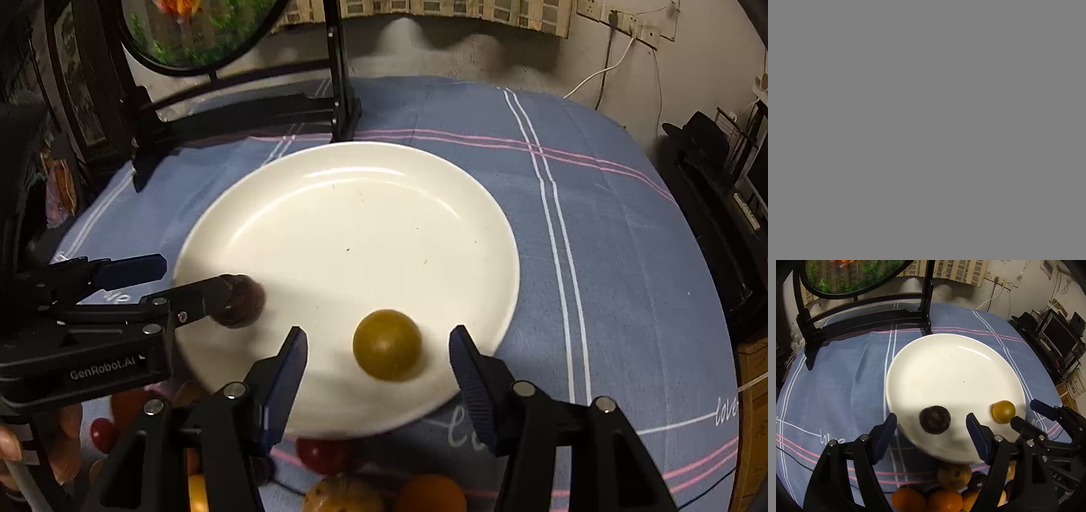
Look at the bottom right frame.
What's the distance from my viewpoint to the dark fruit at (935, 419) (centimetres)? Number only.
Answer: 14.7
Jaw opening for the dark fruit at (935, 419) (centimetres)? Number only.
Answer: 4.1
